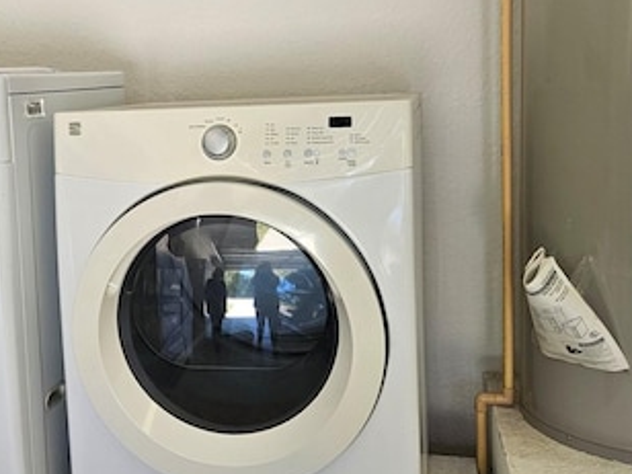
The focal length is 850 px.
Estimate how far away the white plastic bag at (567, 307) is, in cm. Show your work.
Edges: (534, 251), (626, 372)
Real span ≈ 26.8 cm
Apparent span = √((626 − 534)² + (372 − 251)²) = 152 px
Distance from the camera = focal length × real span ÷ apparent span = 850 × 26.8 ÷ 152 = 149.9 cm
